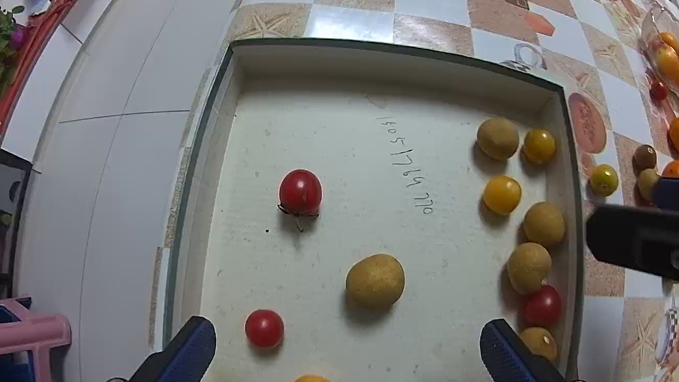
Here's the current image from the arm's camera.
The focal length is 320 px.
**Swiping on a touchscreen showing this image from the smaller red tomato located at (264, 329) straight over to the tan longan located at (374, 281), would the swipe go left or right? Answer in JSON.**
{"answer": "right"}

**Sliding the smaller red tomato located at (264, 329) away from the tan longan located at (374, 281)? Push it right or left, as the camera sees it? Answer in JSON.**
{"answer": "left"}

